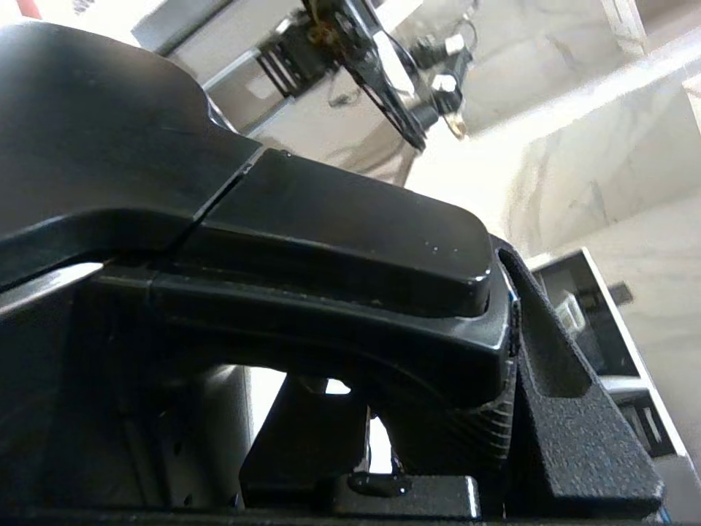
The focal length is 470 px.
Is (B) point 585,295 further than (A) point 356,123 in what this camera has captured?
No

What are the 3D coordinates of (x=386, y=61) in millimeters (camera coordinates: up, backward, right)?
(509, -1189, 93)

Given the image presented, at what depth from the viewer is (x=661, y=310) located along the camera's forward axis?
1082 millimetres

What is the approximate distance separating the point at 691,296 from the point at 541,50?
1129 mm

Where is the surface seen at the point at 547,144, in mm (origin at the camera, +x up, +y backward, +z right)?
(373, -1433, 621)

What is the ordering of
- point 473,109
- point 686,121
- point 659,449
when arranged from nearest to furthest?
point 659,449 < point 686,121 < point 473,109

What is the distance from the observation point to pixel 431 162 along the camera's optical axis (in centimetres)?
138.9

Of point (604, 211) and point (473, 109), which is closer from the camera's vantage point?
point (604, 211)

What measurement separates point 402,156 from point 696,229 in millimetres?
857

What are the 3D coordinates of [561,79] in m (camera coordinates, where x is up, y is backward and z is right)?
(0.714, -1.767, 0.823)

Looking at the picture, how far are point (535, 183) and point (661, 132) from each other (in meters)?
0.390

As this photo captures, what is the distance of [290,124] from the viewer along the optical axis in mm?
1567

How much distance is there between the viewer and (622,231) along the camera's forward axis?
1436 millimetres

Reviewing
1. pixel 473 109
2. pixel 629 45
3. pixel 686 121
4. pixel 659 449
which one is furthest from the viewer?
pixel 473 109

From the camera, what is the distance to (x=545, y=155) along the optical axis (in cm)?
145.2

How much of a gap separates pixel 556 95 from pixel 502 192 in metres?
0.466

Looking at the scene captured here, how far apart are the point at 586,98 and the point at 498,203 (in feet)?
1.403

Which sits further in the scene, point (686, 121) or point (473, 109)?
point (473, 109)

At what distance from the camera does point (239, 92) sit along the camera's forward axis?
1.515 metres

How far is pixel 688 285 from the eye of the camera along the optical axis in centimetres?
108.5

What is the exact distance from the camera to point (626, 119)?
52.69 inches

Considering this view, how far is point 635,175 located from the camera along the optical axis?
1406 mm

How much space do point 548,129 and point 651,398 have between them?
1.070 meters
